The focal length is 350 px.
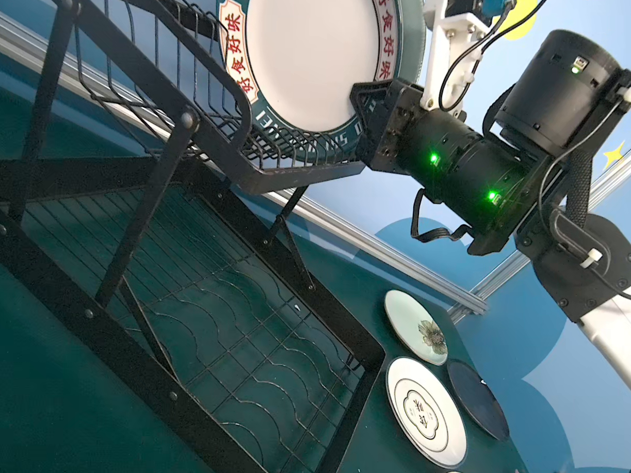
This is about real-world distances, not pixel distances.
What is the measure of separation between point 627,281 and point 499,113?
13.1cm

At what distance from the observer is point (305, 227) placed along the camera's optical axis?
736mm

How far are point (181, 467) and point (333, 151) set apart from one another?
31.8cm

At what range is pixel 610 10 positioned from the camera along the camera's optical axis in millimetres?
594

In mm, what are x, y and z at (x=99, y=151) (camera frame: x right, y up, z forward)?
(-286, 101, 545)

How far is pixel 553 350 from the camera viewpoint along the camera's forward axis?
0.764m

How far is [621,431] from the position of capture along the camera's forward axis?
1.939ft

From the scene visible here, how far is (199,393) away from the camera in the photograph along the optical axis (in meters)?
0.365

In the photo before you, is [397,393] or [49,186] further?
[397,393]

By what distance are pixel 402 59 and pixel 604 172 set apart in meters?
0.828

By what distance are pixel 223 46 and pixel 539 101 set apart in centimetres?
29.9

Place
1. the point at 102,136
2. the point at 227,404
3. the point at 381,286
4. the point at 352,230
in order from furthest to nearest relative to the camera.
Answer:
the point at 381,286
the point at 352,230
the point at 102,136
the point at 227,404

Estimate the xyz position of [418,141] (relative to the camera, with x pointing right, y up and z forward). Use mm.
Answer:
(81, 67, 273)

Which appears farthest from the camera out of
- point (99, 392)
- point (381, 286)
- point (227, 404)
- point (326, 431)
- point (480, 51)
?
point (381, 286)

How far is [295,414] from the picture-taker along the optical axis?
15.95 inches

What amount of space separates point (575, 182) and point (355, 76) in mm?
225

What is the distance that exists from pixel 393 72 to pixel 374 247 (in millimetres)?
477

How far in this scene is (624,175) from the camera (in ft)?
2.601

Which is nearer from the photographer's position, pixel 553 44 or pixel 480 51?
pixel 553 44

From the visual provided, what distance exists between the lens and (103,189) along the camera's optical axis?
48.8 cm

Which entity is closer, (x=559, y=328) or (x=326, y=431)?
(x=326, y=431)

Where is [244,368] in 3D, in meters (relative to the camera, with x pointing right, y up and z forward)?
(-0.082, -0.148, 0.414)

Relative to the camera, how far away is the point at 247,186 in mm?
235
